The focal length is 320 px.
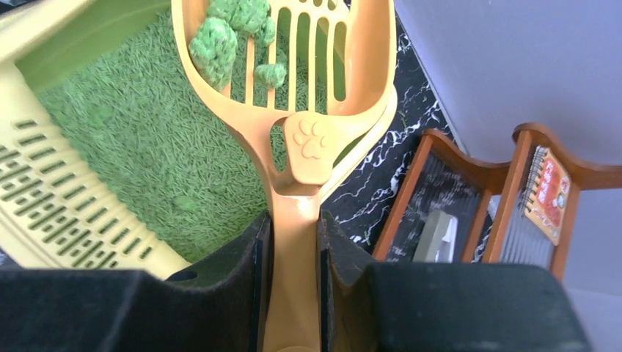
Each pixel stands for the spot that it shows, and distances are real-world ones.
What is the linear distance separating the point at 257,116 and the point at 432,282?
10.6 centimetres

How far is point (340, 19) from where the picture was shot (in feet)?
0.559

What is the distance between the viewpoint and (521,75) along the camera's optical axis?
470 mm

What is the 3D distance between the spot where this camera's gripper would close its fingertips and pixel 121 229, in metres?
0.189

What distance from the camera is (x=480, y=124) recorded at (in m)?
0.557

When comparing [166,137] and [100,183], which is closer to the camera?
[100,183]

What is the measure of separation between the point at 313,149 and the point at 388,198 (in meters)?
0.405

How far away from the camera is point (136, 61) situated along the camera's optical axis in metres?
0.337

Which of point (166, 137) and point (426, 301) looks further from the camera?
point (166, 137)

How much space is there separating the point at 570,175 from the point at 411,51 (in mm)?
309

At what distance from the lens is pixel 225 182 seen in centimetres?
36.7

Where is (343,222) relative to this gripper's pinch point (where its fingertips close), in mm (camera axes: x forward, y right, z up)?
(307, 54, -44)

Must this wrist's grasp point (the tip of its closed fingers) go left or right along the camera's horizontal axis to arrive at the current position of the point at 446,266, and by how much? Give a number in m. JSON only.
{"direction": "right", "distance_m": 0.022}

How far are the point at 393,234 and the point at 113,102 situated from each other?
39.0 cm

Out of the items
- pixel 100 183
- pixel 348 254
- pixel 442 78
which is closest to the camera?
pixel 348 254

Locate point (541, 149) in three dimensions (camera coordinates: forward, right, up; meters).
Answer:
(0.419, 0.306, 0.039)

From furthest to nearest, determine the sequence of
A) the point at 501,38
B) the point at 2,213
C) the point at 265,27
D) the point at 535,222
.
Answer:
the point at 501,38 > the point at 535,222 > the point at 2,213 > the point at 265,27

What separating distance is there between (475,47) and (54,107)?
1.846 ft

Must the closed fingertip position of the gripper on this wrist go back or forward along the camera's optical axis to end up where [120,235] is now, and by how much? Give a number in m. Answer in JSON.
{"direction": "forward", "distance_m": 0.110}

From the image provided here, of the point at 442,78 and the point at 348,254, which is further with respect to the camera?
the point at 442,78

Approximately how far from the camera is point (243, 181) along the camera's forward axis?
37.4cm

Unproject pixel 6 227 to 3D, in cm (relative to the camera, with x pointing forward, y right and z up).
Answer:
(22.6, -21.9, -3.5)

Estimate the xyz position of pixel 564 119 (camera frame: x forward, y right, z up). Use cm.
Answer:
(45.8, 36.8, 8.8)

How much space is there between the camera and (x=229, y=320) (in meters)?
0.066

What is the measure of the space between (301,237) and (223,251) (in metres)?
0.039

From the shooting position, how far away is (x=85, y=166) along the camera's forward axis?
26.1 centimetres

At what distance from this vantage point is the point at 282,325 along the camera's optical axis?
12.0 centimetres
